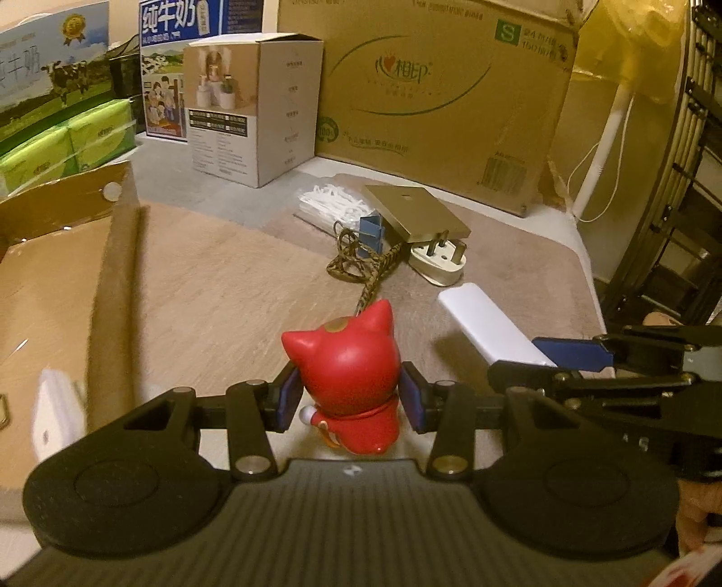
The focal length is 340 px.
**Question:** the depth at pixel [255, 128]? Use a full sentence.
**Answer:** Along the camera's viewing axis, pixel [255, 128] is 33.6 cm out.

**Question:** what depth is pixel [607, 107] at
Use a full sentence.
**Answer:** The camera sees pixel [607, 107] at a depth of 58.0 cm.

**Question:** distance camera pixel [234, 344]
Use a full sentence.
**Answer:** The distance between the lens and pixel [234, 344] is 22.6 cm.

**Question:** Say the depth of pixel [282, 324]. Use a full sentence.
**Answer:** The z-distance from the camera to pixel [282, 324] is 24.5 cm.

**Question:** So how far is pixel [327, 366] from pixel [607, 107]? Tell me briefly.
**Answer:** Straight-line distance, pixel [327, 366] to pixel [607, 107]: 92.9 cm.

**Question:** From the camera, how far is pixel [327, 366]? Use a full sentence.
**Answer:** From the viewpoint of this photo, pixel [327, 366] is 13.1 cm away.

**Question:** Please tell me the depth of pixel [211, 112] as seen from the camera. Use a full sentence.
**Answer:** Pixel [211, 112] is at a depth of 34.4 cm.

**Question:** the depth at pixel [246, 310]? Use a full sentence.
**Answer:** The camera sees pixel [246, 310] at a depth of 25.0 cm.

